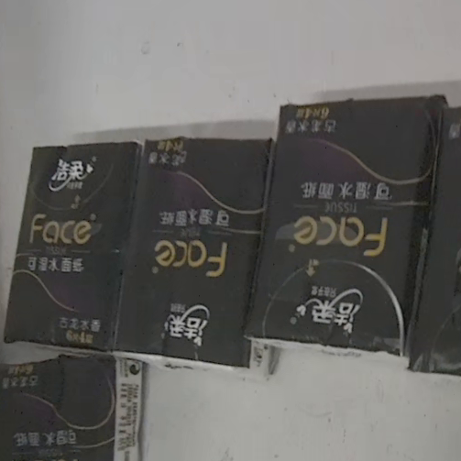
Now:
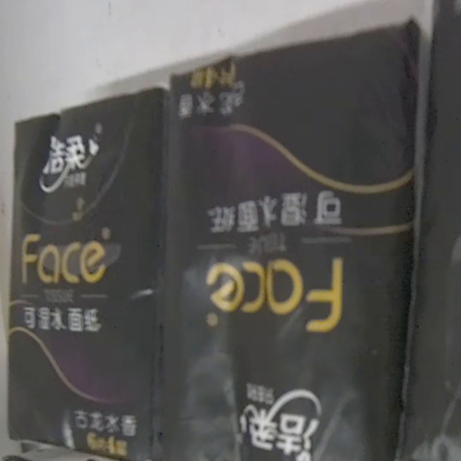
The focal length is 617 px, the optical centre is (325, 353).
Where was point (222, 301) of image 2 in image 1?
[162, 260]
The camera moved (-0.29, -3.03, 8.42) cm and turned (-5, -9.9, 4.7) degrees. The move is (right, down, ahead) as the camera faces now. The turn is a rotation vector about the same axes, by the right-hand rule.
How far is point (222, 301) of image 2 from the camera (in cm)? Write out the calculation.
In image 1: (162, 260)
Lens distortion: small, but non-square pixels can throw off triangulation
Depth by eye ≈ 9.3 cm
